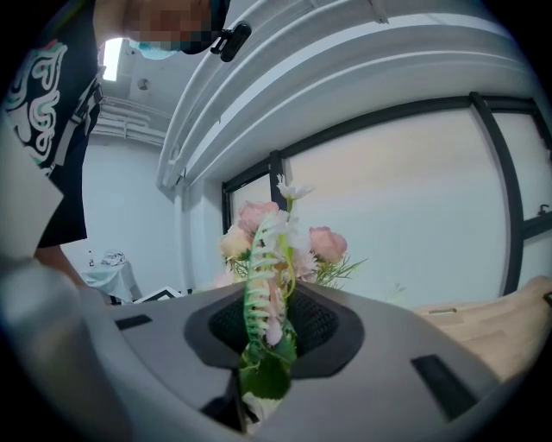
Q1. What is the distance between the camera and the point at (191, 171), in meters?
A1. I'd say 1.641 m.

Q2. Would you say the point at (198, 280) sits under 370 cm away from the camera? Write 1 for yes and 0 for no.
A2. 1

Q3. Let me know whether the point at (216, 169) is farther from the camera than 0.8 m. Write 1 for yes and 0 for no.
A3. 1

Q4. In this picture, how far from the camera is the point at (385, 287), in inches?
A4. I'd estimate 25.0 in.

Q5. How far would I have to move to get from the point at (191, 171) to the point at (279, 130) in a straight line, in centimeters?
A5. Approximately 147.4 cm.

